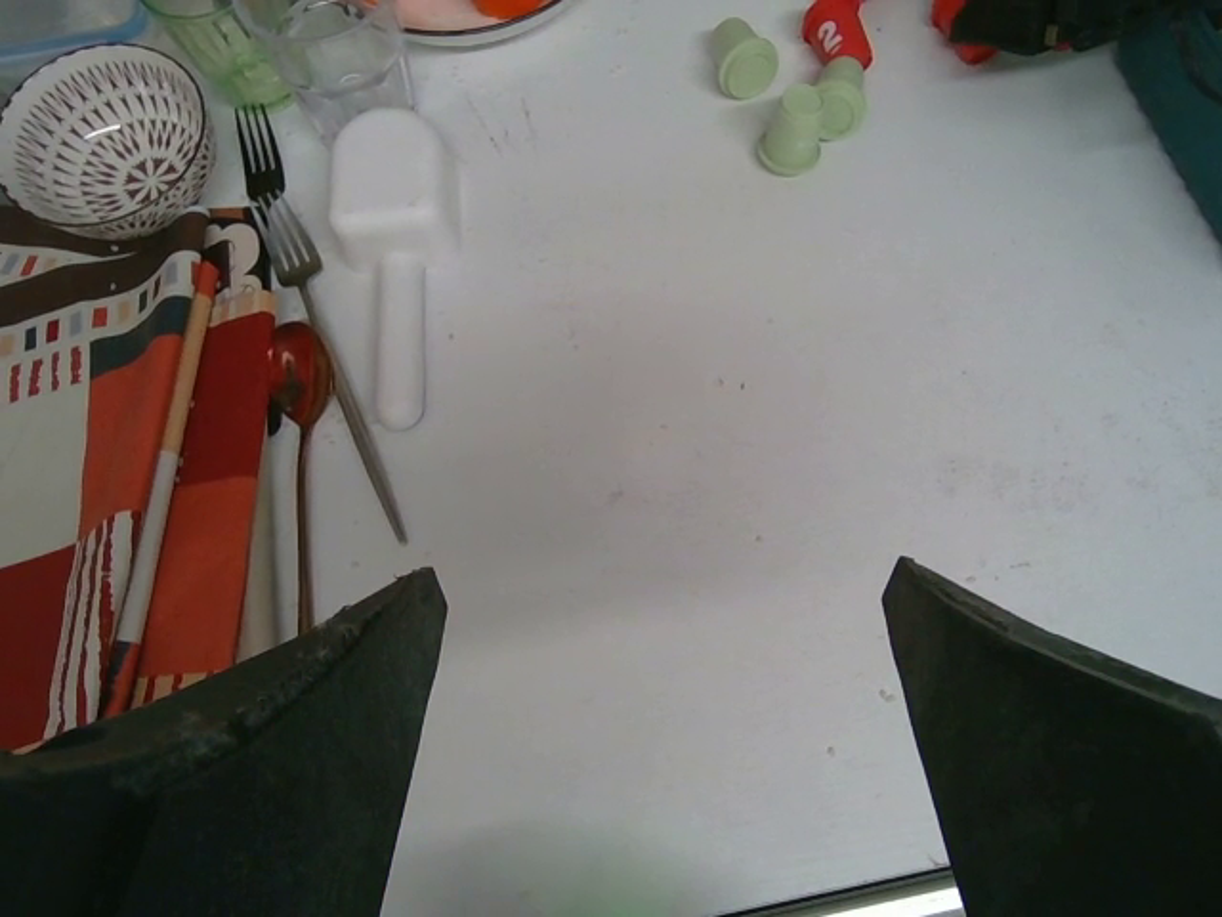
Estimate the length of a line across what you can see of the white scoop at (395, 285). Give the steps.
True span: about 18.1 cm
Endpoints: (395, 109), (395, 428)
Span in pixels = 428 - 109 = 319 px
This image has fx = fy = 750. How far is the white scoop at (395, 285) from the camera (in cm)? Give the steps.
Distance from the camera = focal length * true span / span in pixels = 750 * 18.1 / 319 = 42.6 cm
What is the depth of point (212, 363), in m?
0.391
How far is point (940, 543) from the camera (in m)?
0.368
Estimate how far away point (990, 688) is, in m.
0.099
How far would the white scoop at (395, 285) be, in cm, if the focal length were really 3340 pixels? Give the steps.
Distance from the camera = focal length * true span / span in pixels = 3340 * 18.1 / 319 = 189.5 cm
